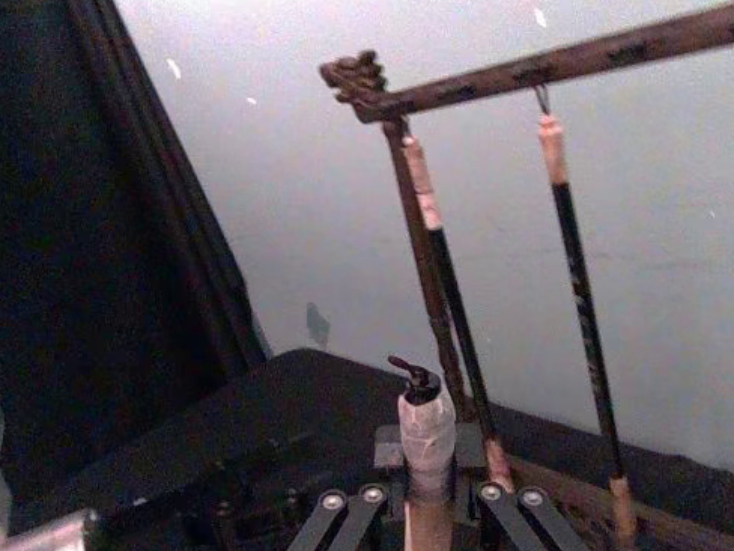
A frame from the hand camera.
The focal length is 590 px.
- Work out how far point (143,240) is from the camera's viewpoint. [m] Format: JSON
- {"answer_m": 0.952}
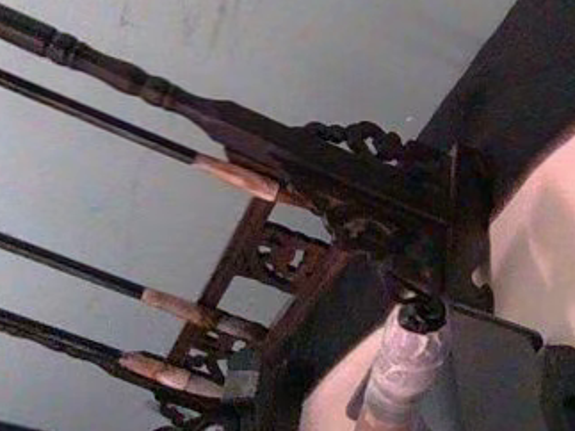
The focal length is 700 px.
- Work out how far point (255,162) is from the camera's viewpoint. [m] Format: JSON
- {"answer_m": 0.309}
